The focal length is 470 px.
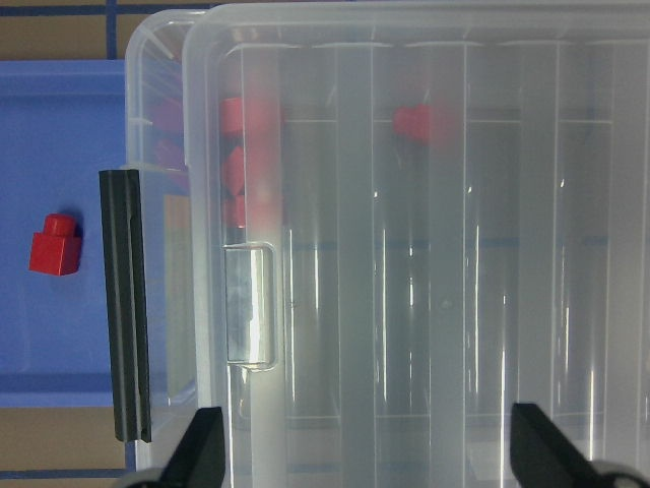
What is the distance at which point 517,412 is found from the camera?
0.456 feet

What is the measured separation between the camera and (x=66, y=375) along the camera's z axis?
0.485 metres

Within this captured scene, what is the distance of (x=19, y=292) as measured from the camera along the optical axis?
1.571ft

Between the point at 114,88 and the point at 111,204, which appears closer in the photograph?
the point at 111,204

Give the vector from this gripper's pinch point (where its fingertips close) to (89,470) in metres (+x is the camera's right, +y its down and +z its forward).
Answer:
(-0.262, 0.178, 0.333)

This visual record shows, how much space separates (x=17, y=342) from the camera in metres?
0.482

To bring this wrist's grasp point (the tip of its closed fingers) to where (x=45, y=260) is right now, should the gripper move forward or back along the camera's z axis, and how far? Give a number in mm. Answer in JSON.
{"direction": "forward", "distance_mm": 286}

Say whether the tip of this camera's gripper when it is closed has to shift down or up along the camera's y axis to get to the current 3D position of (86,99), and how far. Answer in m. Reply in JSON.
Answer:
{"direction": "up", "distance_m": 0.203}

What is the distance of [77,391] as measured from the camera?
1.548 feet

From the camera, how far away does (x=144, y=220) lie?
0.978 feet

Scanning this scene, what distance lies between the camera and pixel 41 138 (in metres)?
0.468

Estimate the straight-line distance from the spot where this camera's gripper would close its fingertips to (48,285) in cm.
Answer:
43.6

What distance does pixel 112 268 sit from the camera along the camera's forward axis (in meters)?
0.295

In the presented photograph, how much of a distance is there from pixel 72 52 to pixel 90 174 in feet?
0.397

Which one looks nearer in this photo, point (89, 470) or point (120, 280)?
point (120, 280)

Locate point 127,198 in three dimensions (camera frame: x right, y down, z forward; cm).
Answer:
(-12.4, -2.9, 29.2)

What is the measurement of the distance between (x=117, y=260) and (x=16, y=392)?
288mm

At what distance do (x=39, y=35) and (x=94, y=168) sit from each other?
0.461 feet

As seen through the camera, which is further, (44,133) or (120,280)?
(44,133)

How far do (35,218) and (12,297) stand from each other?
0.085 m

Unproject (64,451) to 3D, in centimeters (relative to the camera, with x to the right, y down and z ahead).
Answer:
(-27.6, 21.6, 49.2)

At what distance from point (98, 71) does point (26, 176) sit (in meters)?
0.130

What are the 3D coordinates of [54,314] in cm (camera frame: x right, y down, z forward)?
(-28.0, 7.0, 48.1)

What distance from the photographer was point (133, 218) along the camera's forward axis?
293 millimetres
